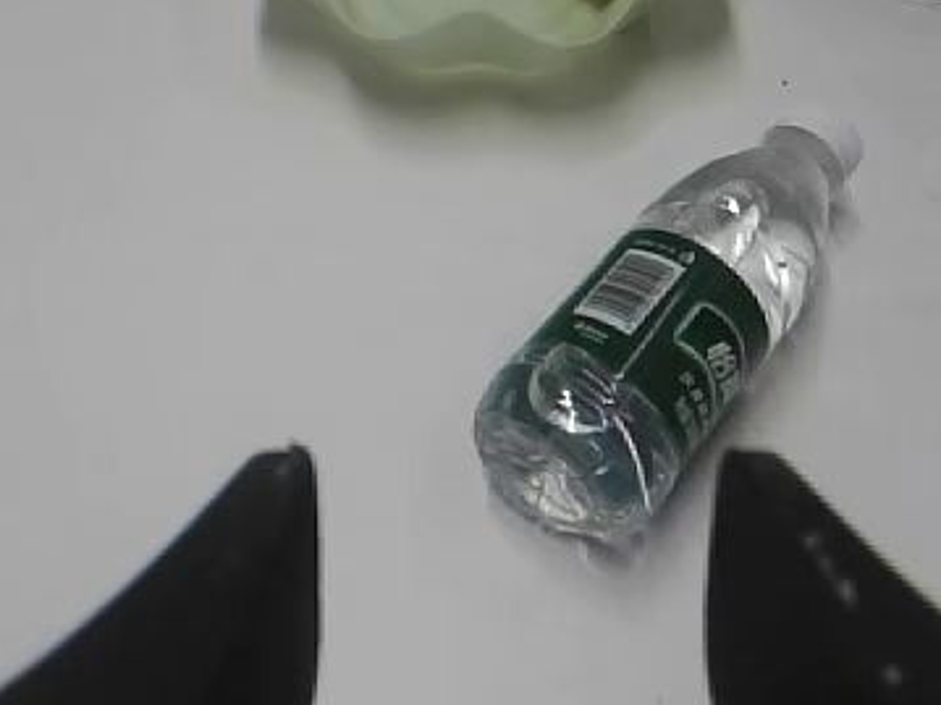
The white cap at (x=834, y=145) is the target; the vertical direction the bottle needs to travel in the image is up.
To be horizontally centred in the photo, the white cap at (x=834, y=145) would need to move left.
The gripper is, relative to the bottle in this image, on the left.
